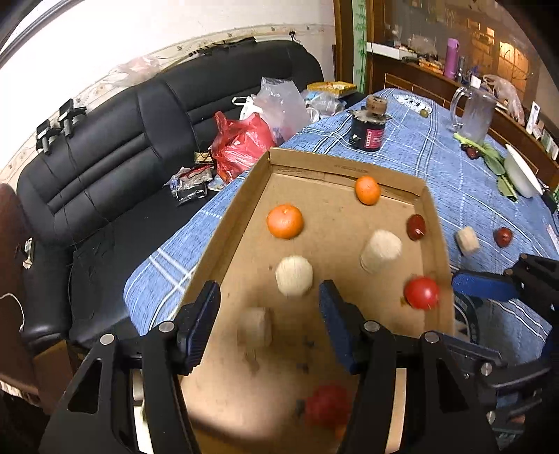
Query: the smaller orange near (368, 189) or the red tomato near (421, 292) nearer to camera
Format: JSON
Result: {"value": "red tomato"}
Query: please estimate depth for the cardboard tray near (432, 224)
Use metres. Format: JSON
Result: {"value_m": 0.182}
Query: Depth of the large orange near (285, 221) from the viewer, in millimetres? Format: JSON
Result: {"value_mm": 194}
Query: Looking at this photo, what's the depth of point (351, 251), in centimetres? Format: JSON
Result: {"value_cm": 19.5}
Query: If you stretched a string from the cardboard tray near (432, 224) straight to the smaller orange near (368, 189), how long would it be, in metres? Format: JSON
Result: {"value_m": 0.083}
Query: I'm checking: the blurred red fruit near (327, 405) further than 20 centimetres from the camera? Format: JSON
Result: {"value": false}
